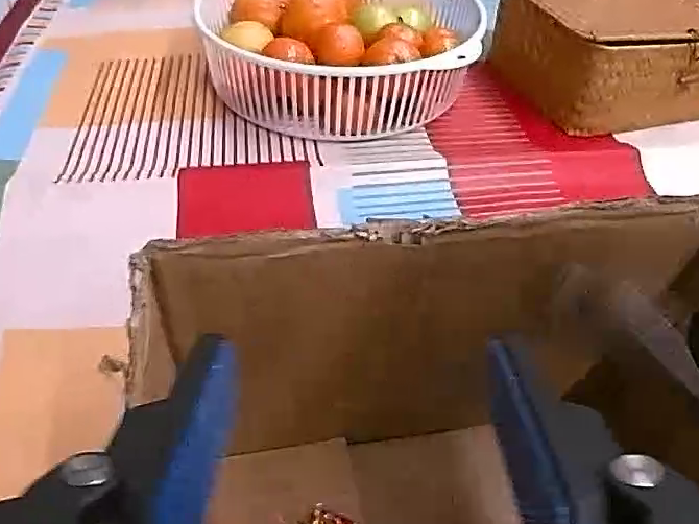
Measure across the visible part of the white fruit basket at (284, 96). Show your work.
Real span ≈ 22.0 cm
Opposite edges: (203, 46), (482, 46)
Span in pixels = 482 - 203 = 279 px
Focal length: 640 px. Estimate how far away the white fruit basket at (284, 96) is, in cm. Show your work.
Depth = focal length × real span / span in pixels = 640 × 22.0 / 279 = 50.5 cm
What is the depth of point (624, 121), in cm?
54.1
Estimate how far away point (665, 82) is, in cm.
53.0
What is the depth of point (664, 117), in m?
0.557
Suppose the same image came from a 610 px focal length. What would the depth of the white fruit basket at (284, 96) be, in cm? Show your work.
Depth = focal length × real span / span in pixels = 610 × 22.0 / 279 = 48.1 cm
